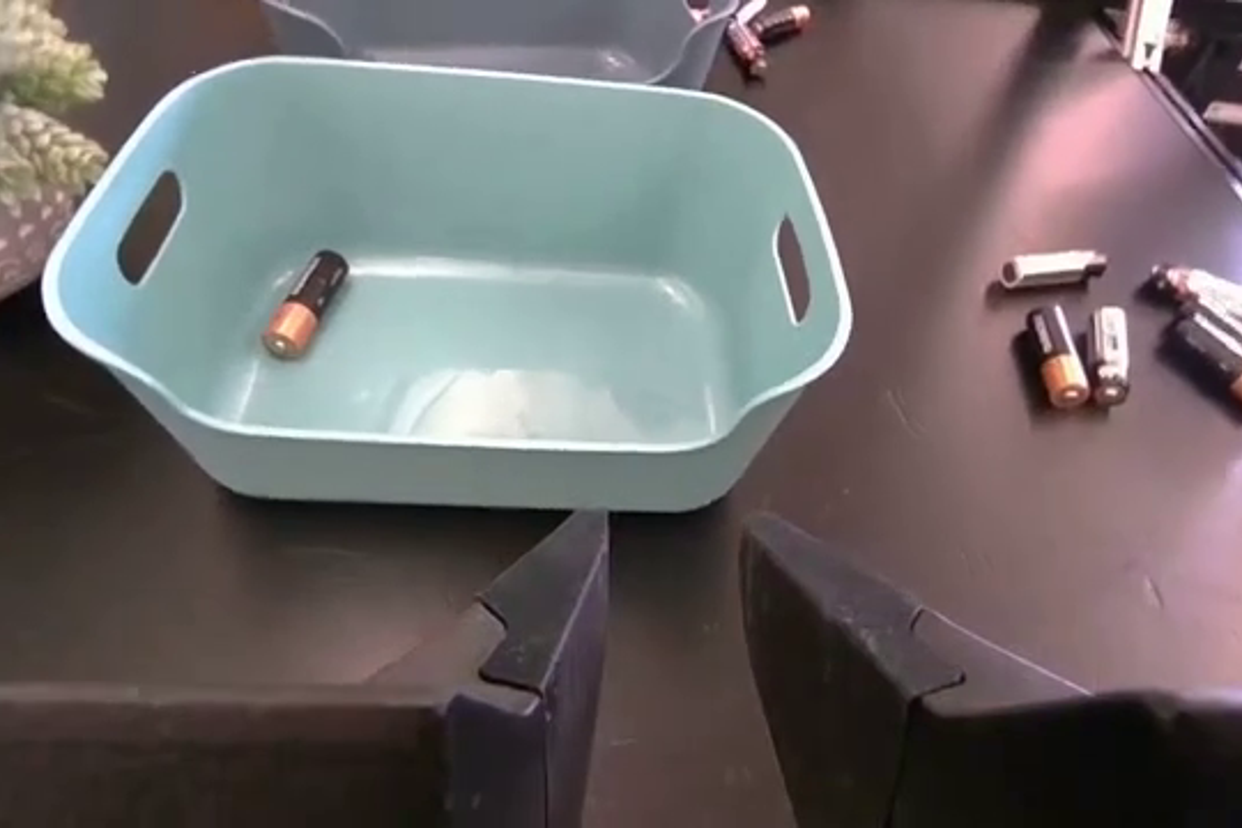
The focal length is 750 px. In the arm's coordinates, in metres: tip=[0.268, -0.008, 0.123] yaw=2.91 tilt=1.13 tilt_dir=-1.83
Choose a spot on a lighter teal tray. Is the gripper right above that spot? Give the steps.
Lighter teal tray: pixel (562, 364)
Going straight down, the gripper lands at: (618, 808)
Gap right in the image ≈ -0.022 m
Gap up in the image ≈ 0.148 m
Image right, in the arm's axes = (cos(yaw), sin(yaw)) = (cos(2.91), sin(2.91)) = (-0.973, 0.230)
Image up, in the arm's axes = (-sin(yaw), cos(yaw)) = (-0.230, -0.973)
Move = gap right × image right + gap up × image up = -0.022 × (-0.973, 0.230) + 0.148 × (-0.230, -0.973) = (-0.013, -0.149) m
New position = tip + move = (0.268, -0.008) + (-0.013, -0.149) = (0.255, -0.157) m
Length of the move = √((-0.013)² + (-0.149)²) = 0.150 m
Lined up (within 0.02 m)? 0.150 ≥ 0.02, so no
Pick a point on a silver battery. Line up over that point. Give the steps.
Silver battery: pixel (1109, 346)
Going straight down, the gripper lands at: (618, 808)
Gap right in the image ≈ 0.202 m
Gap up in the image ≈ 0.174 m
Image right, in the arm's axes = (cos(yaw), sin(yaw)) = (cos(2.91), sin(2.91)) = (-0.973, 0.230)
Image up, in the arm's axes = (-sin(yaw), cos(yaw)) = (-0.230, -0.973)
Move = gap right × image right + gap up × image up = 0.202 × (-0.973, 0.230) + 0.174 × (-0.230, -0.973) = (-0.237, -0.123) m
New position = tip + move = (0.268, -0.008) + (-0.237, -0.123) = (0.031, -0.131) m
Length of the move = √((-0.237)² + (-0.123)²) = 0.267 m
Already lined up (within 0.02 m)? 0.267 ≥ 0.02, so no
